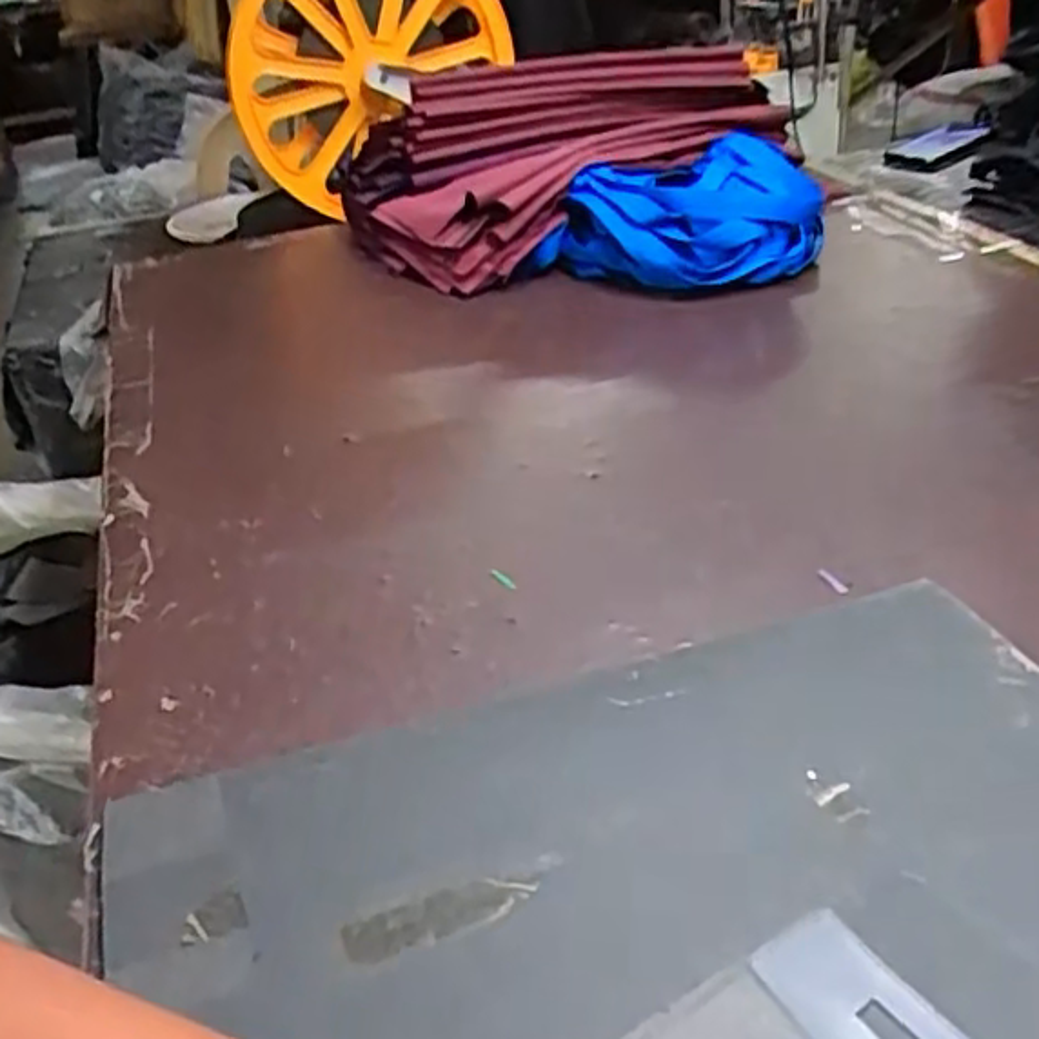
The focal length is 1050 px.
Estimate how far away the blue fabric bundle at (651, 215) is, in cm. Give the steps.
Edges: (515, 272), (824, 225)
Physical size ≈ 32.9 cm
Size in pixels = √((824 − 515)² + (272 − 225)²) = 313 px
Depth = focal length × physical size ÷ size in pixels = 1050 × 32.9 ÷ 313 = 110.4 cm
